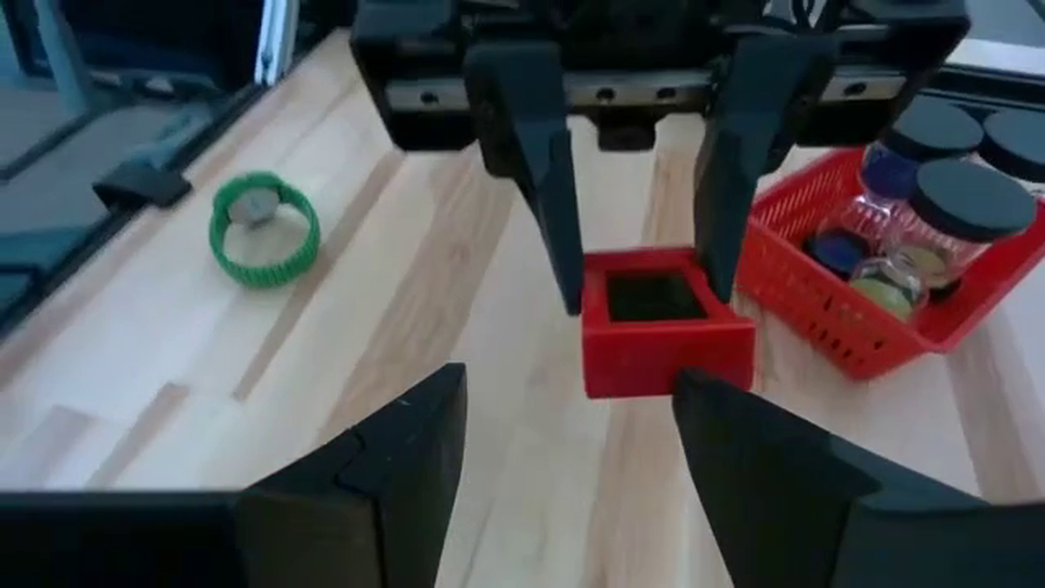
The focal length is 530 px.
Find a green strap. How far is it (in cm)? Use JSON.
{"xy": [258, 276], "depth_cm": 30.0}
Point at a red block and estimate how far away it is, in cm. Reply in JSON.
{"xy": [647, 340], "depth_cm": 11.0}
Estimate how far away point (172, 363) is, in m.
0.28
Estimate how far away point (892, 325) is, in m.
0.24
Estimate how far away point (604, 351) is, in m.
0.11
